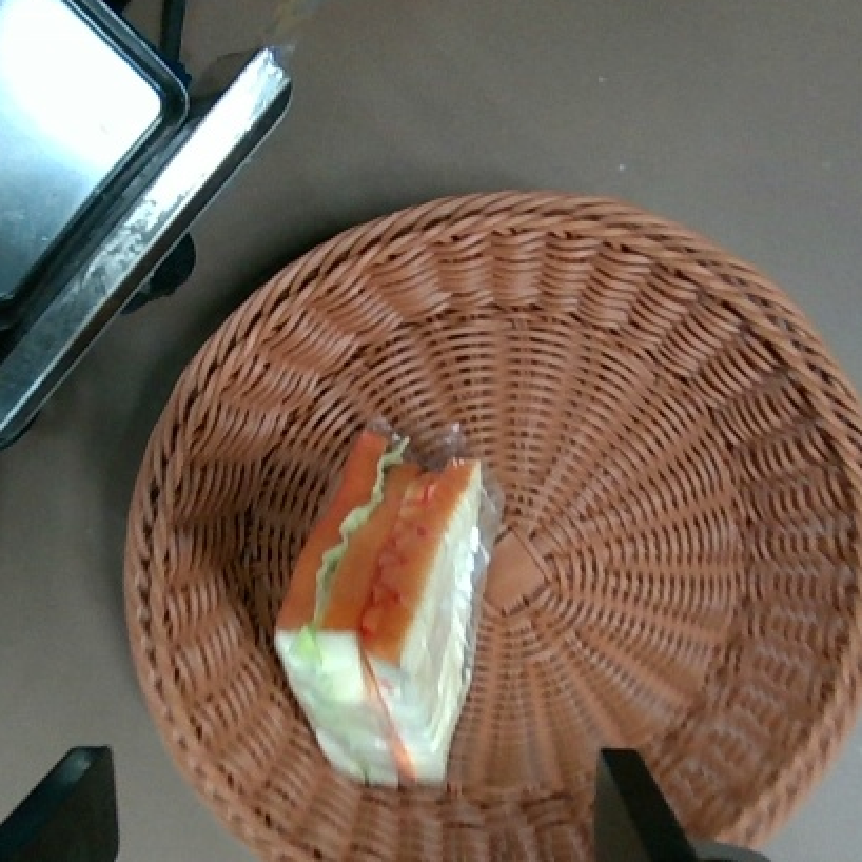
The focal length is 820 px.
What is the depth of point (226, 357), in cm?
29.1
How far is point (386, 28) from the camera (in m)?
0.327
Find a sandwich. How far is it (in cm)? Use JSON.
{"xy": [382, 610], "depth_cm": 24.1}
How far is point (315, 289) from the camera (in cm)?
28.8
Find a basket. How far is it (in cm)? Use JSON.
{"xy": [734, 555], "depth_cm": 35.2}
